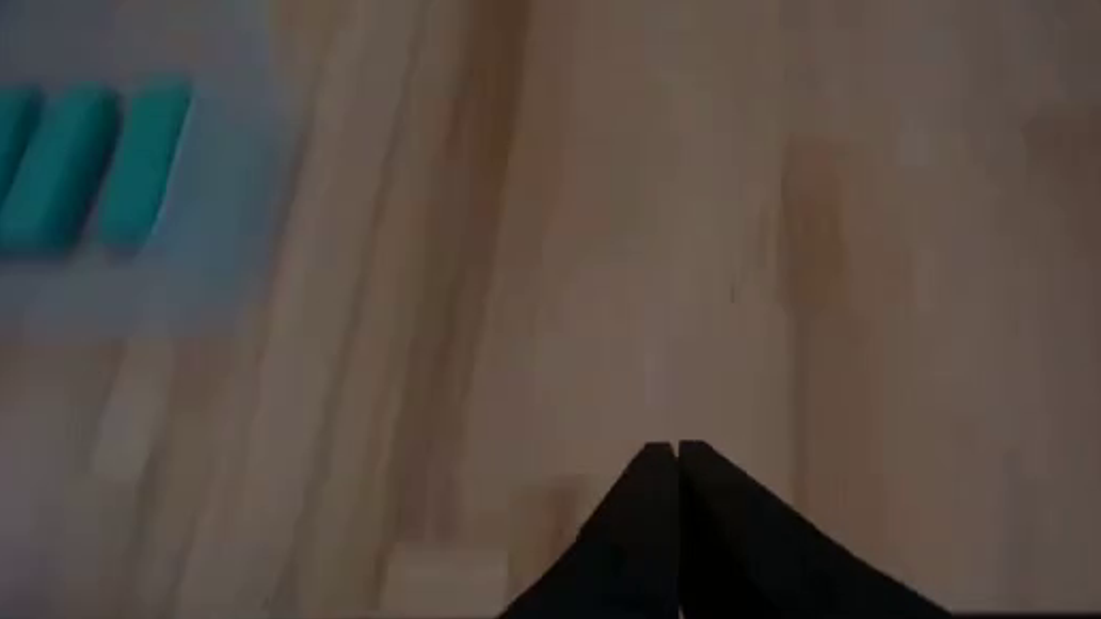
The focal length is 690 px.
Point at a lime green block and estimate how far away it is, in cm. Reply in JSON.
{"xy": [62, 165], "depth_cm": 28.5}
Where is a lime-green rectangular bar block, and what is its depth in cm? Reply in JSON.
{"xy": [1, 120], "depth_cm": 29.5}
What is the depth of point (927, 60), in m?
0.293
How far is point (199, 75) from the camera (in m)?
0.316
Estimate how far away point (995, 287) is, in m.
0.256
